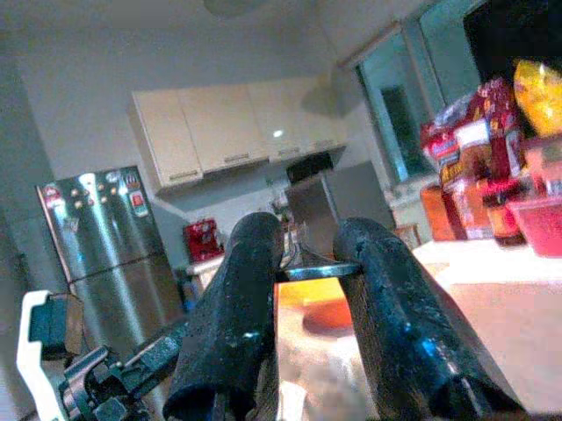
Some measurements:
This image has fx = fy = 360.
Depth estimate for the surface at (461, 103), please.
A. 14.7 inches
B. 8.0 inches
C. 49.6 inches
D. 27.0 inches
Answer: D.
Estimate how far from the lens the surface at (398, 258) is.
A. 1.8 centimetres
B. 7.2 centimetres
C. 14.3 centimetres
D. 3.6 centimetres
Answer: B.
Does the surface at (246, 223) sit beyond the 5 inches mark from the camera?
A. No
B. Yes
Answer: A.
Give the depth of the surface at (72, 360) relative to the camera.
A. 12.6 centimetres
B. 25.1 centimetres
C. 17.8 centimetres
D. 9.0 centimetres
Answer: B.
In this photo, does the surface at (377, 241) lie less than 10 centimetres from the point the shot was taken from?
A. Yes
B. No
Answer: A.
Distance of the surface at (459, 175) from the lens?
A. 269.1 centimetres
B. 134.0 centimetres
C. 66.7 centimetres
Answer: C.
